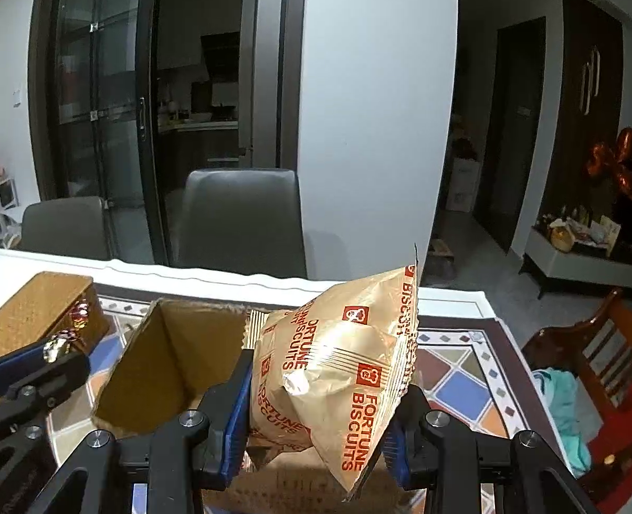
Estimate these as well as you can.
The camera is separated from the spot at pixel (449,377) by 0.41 meters.
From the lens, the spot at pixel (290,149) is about 1.25 meters away.
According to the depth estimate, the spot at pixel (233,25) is 2.67 meters from the camera.
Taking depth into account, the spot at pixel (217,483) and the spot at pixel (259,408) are 0.03 meters apart.
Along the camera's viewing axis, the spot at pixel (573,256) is 1.67 meters out.
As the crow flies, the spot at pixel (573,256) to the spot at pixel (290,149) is 1.92 meters.
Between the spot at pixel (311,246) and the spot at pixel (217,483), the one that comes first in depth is the spot at pixel (217,483).
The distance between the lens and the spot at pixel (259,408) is 0.08 meters.
